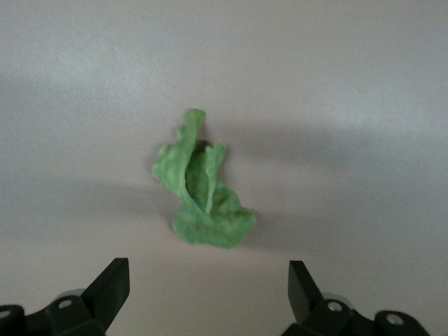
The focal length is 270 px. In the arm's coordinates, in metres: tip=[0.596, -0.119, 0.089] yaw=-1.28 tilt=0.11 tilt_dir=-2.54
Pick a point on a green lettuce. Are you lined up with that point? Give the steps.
Green lettuce: pixel (211, 217)
Going straight down, the gripper lands at: (211, 231)
Gap right in the image ≈ 0.001 m
Gap up in the image ≈ 0.012 m
Image right, in the arm's axes = (cos(yaw), sin(yaw)) = (cos(-1.28), sin(-1.28)) = (0.287, -0.958)
Image up, in the arm's axes = (-sin(yaw), cos(yaw)) = (0.958, 0.287)
Move = gap right · image right + gap up · image up = 0.001 · (0.287, -0.958) + 0.012 · (0.958, 0.287) = (0.012, 0.002) m
Goal = tip + move = (0.596, -0.119) + (0.012, 0.002) = (0.608, -0.117) m
Distance to move = √(0.012² + 0.002²) = 0.012 m
Lined up (within 0.02 m)? 0.012 < 0.02, so yes
